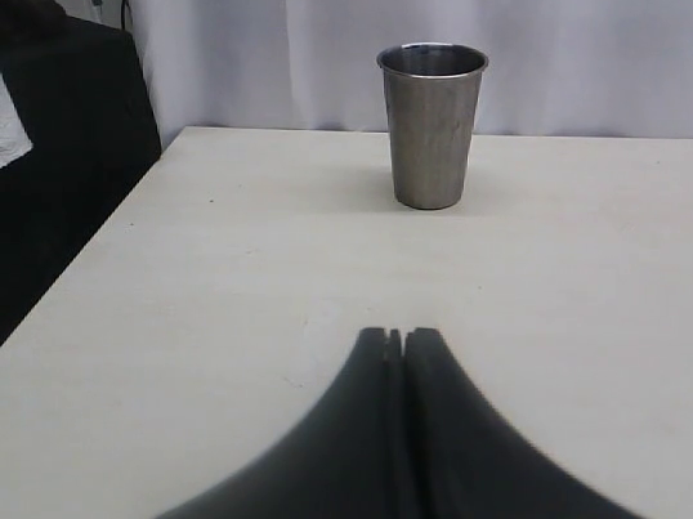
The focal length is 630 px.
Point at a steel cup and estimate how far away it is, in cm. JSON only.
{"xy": [432, 124], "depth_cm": 49.8}
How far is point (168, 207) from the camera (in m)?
0.549
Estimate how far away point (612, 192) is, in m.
0.583
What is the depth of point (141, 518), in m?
0.304
